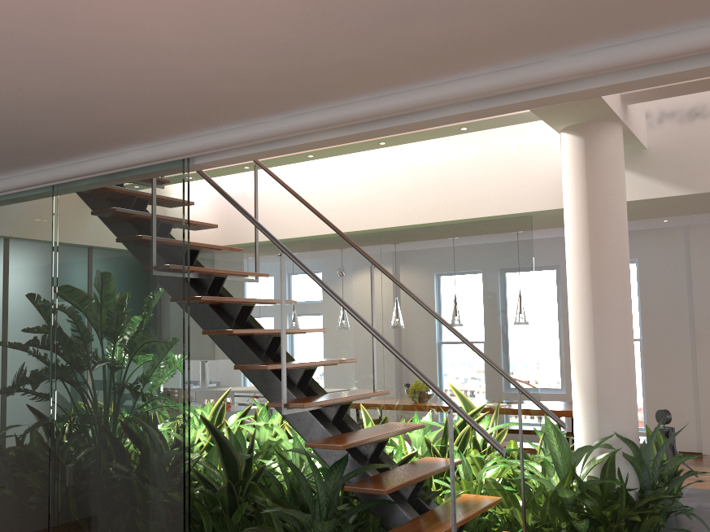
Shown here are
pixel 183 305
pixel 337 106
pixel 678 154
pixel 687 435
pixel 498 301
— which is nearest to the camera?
pixel 337 106

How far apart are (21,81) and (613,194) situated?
2818mm

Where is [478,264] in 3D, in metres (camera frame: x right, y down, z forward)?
(0.88, -0.01, 5.12)

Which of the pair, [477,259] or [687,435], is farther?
[687,435]

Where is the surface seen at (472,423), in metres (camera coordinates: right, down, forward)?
(0.44, 0.59, 2.69)

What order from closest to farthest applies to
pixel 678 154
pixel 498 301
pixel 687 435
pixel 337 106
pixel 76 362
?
pixel 337 106
pixel 76 362
pixel 678 154
pixel 498 301
pixel 687 435

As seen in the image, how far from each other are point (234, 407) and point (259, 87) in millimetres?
4179

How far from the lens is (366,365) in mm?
5548

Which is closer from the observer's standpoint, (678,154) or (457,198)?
(678,154)

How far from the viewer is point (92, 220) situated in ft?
11.7

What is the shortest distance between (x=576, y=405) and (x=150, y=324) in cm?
221

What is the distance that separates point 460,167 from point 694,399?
523 cm

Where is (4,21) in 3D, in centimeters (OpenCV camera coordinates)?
(-95, -66, 198)

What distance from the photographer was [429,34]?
2111mm

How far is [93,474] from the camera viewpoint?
344 cm

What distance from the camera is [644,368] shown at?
878 cm

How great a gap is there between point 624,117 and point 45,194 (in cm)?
308

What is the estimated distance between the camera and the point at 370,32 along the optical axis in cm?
209

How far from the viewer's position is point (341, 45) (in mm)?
2176

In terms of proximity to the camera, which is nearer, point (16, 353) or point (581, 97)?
point (581, 97)

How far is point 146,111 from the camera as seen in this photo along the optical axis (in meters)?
2.78

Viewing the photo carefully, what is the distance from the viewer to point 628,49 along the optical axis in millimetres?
2159

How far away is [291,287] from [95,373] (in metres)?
2.63
